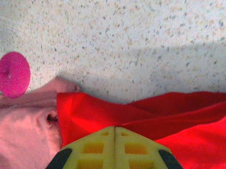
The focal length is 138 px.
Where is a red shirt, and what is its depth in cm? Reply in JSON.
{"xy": [191, 141], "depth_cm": 12.1}
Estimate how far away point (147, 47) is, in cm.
15.0
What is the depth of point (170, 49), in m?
0.143
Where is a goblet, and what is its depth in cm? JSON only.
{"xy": [14, 74], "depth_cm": 21.4}
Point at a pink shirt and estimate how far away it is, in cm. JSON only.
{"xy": [24, 130], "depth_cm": 17.8}
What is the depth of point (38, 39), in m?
0.201
